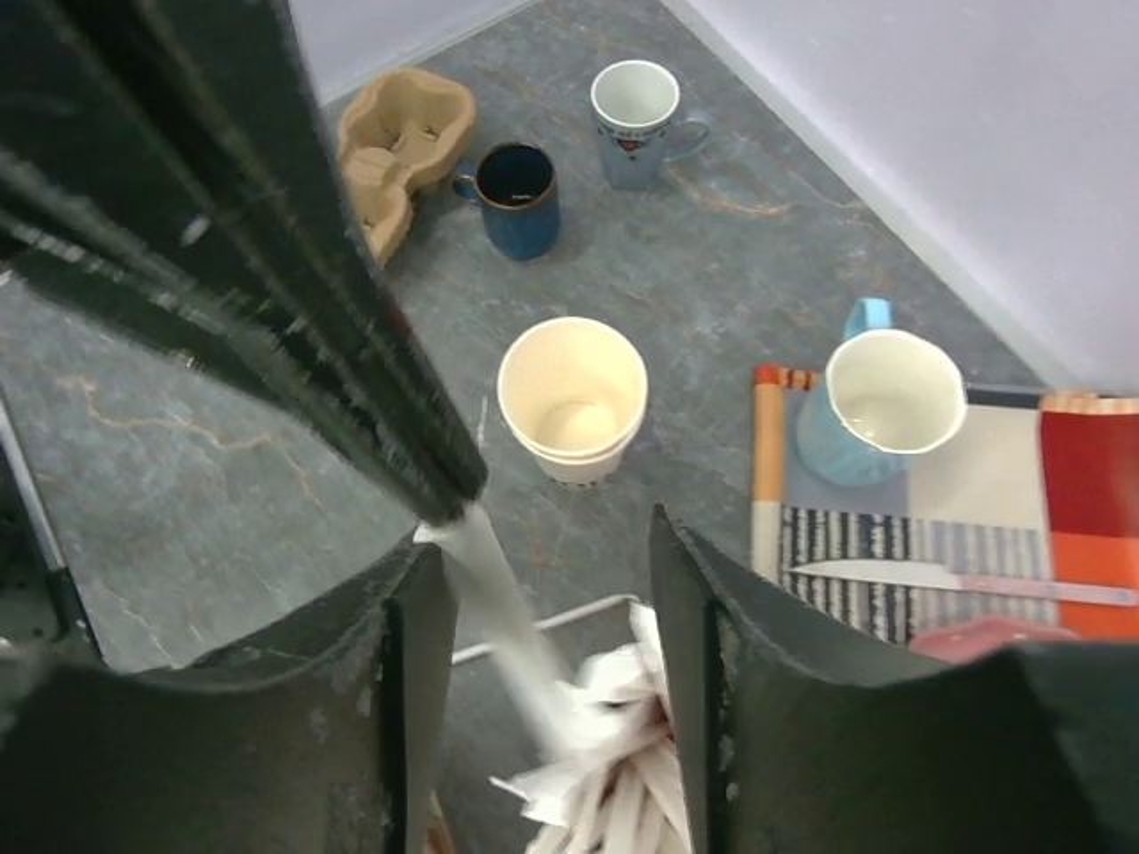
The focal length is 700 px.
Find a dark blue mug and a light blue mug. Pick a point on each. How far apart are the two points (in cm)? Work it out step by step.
Dark blue mug: pixel (511, 182), depth ≈ 55.8 cm
Light blue mug: pixel (883, 404), depth ≈ 48.1 cm
Gap across the image ≈ 32.0 cm
Depth gap = 55.8 − 48.1 = 7.7 cm
Total distance = √(gap across the image² + depth gap²) = √(32.0² + 7.7²) = 32.9 cm
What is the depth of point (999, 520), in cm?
49.8
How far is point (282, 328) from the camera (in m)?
0.078
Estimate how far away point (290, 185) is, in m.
0.075
